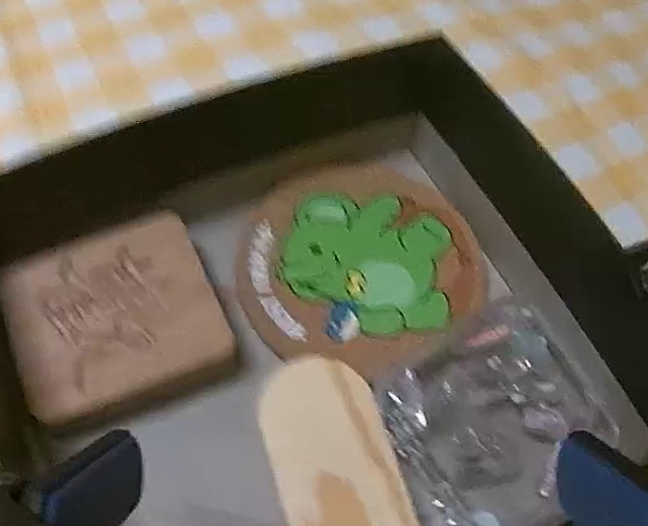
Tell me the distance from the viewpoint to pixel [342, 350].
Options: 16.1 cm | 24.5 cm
24.5 cm
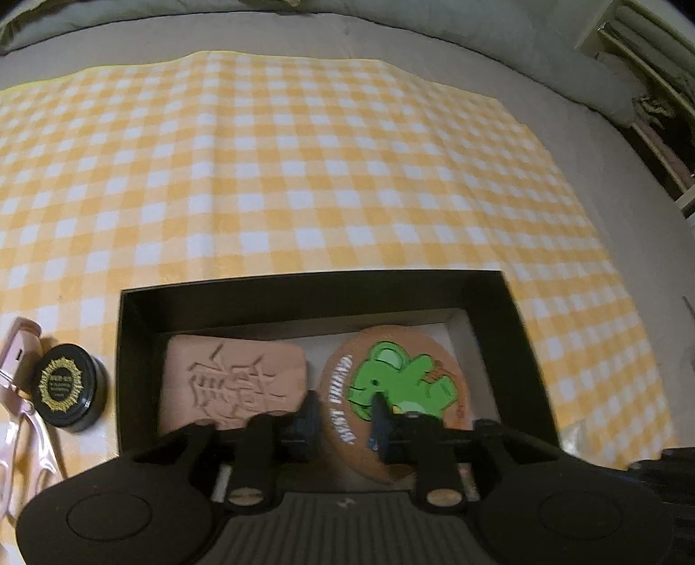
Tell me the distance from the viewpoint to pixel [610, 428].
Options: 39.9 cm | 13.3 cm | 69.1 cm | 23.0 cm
23.0 cm
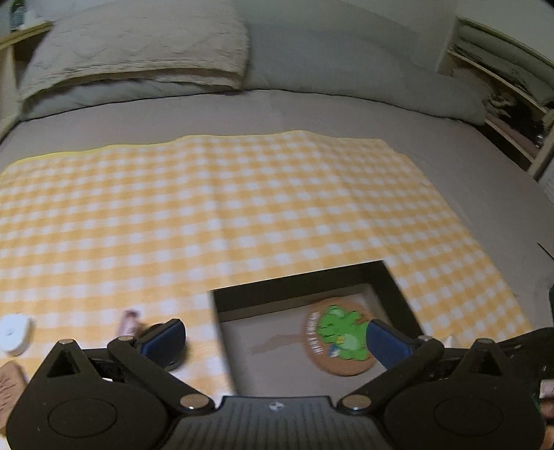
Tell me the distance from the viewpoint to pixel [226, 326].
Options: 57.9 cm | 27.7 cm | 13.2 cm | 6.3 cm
27.7 cm
